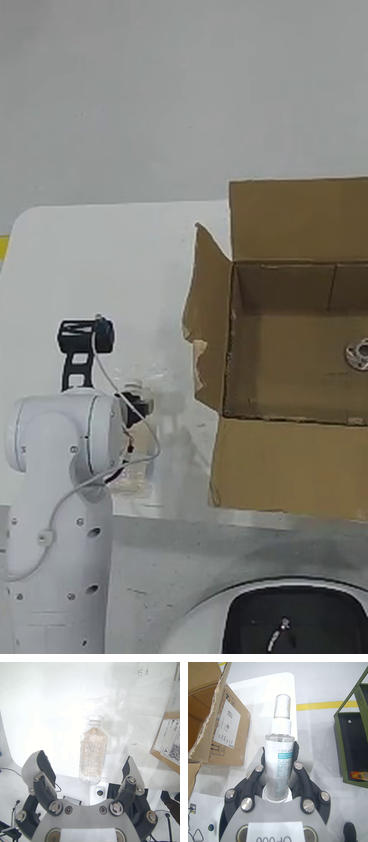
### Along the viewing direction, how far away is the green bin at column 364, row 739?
0.706 m

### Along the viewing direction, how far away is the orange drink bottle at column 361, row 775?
0.567 m

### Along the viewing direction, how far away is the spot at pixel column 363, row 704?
0.440 m

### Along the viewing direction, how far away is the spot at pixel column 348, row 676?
0.995 m

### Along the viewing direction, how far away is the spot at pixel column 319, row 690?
1.023 m

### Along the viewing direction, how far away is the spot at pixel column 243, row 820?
0.052 m

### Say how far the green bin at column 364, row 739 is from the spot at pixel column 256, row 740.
0.984 m

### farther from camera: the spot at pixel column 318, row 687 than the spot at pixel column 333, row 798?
yep

